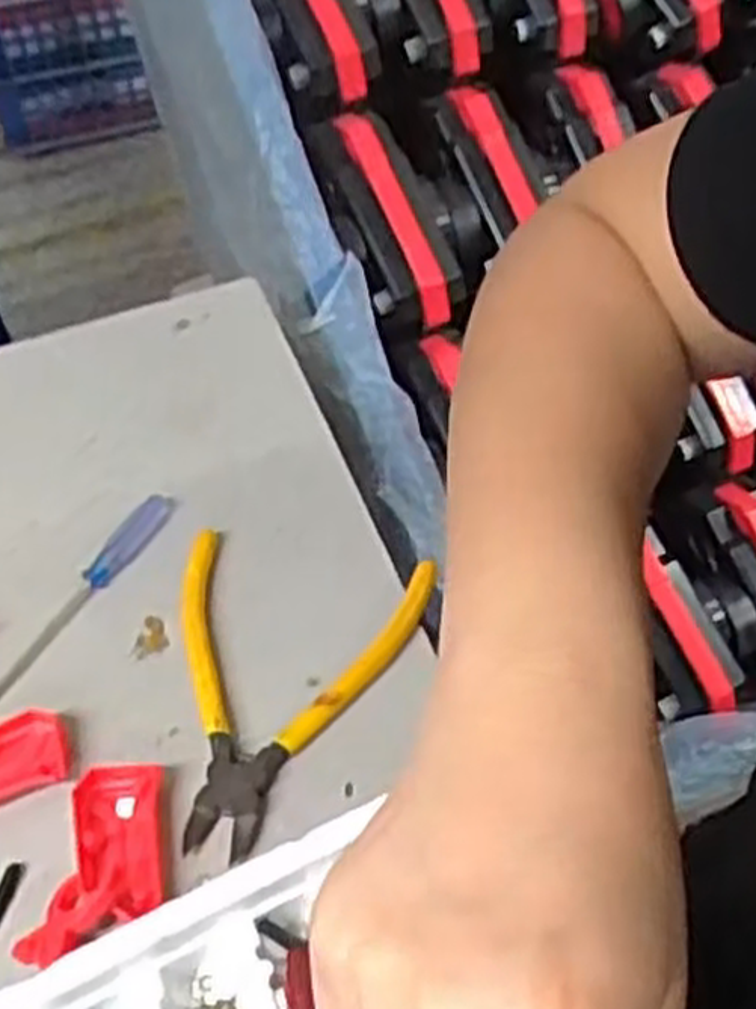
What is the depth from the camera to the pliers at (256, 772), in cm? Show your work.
Opposite edges: (201, 531), (199, 849)
Physical span across the line of sight: about 12.9 cm
Span in the image = sqrt((201 - 199)^2 + (849 - 531)^2) = 318 px
Focal length: about 1160 px
Distance = focal length * physical span / span in the image = 1160 * 12.9 / 318 = 47.1 cm
